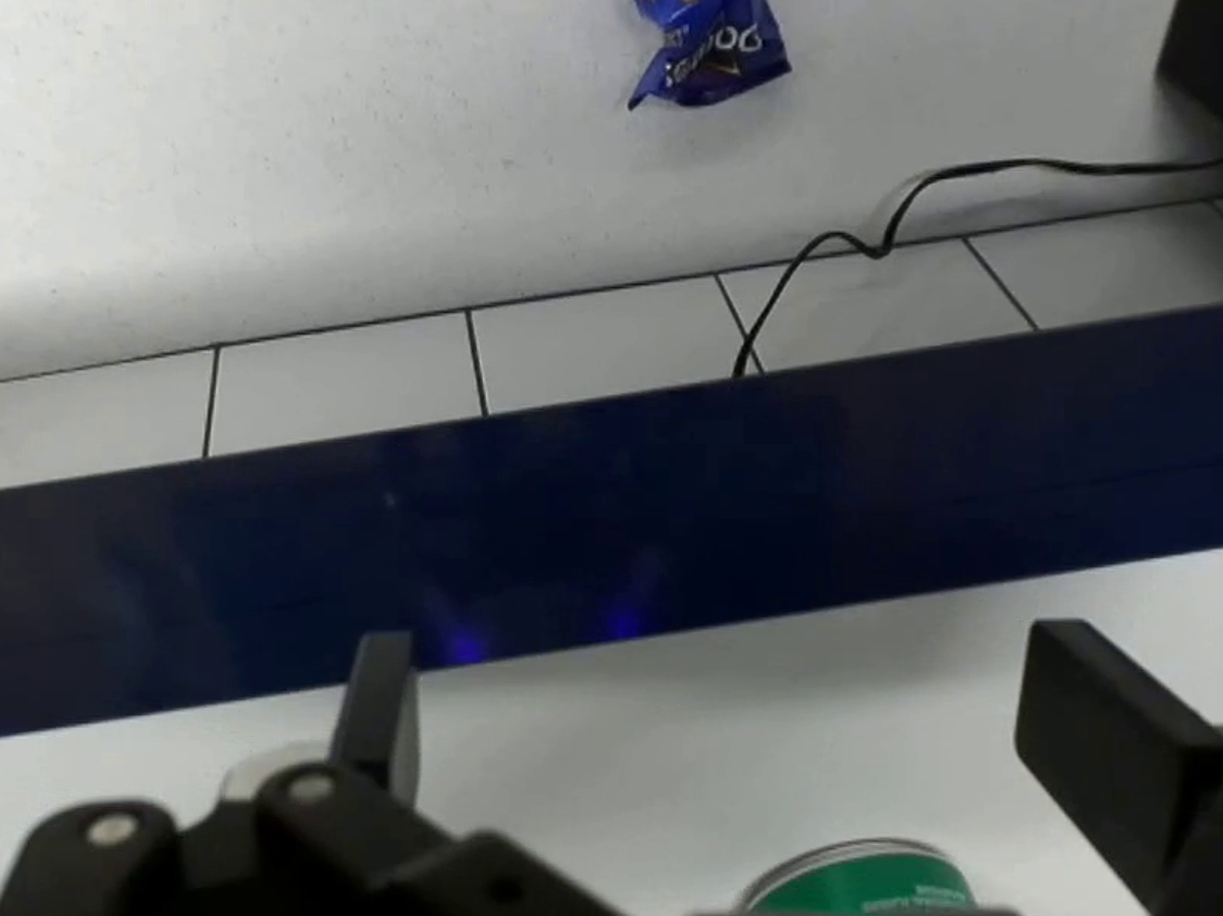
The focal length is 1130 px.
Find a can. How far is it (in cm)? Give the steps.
Position in the image: (869, 885)
Opposite edges: (749, 885), (963, 875)
Size in pixels = sqrt((963 - 749)**2 + (885 - 875)**2) = 214 px
Physical size ~ 4.9 cm
Depth = focal length * physical size / size in pixels = 1130 * 4.9 / 214 = 25.9 cm
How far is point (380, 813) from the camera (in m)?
0.109
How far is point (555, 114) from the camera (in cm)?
79.9
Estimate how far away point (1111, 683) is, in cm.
13.5
